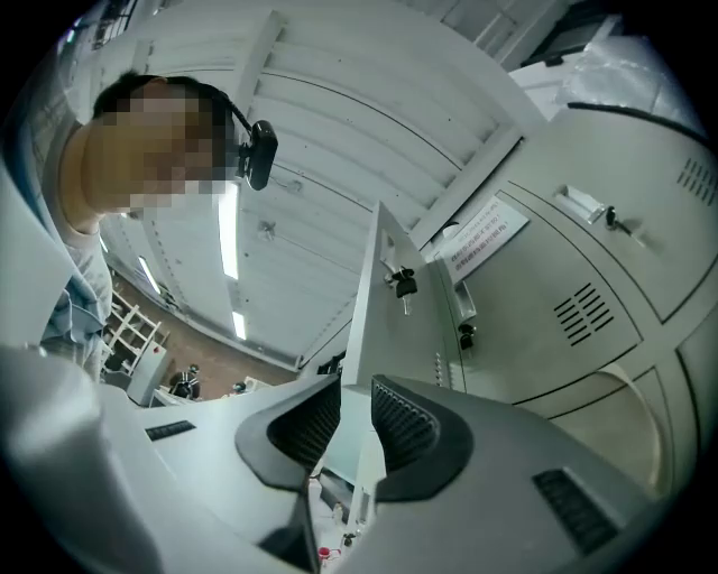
1. what is distance of point (426, 219) to the camera
Answer in meters. A rough figure will do. Number only.
1.4
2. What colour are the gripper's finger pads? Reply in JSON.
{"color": "black"}
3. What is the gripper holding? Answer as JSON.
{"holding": null}
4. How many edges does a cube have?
A cube has 12 edges.
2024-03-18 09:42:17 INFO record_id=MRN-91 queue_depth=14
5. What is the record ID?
The record ID is MRN-91.
6. what is distance between the paper notice seen at (482, 237) and point (282, 213)
Answer in meters. A rough figure will do. Number only.
1.7
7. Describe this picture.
A fisheye view from a gripper shows grey metal lockers with keys in their locks, one door open, and a person with a blurred face wearing a head-mounted device on the left.
8. How far into the scene is the paper notice seen at (482, 237), counting from the camera? Answer in meters. A rough figure will do. Number only.
0.3
